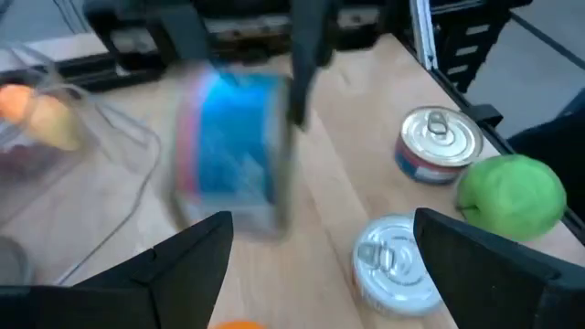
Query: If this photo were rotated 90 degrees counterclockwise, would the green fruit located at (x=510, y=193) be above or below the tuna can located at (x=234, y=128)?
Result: Above.
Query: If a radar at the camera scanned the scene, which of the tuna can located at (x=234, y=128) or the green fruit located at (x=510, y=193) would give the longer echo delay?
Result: The green fruit.
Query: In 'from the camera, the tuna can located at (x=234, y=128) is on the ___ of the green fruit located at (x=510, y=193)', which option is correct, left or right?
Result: Left.
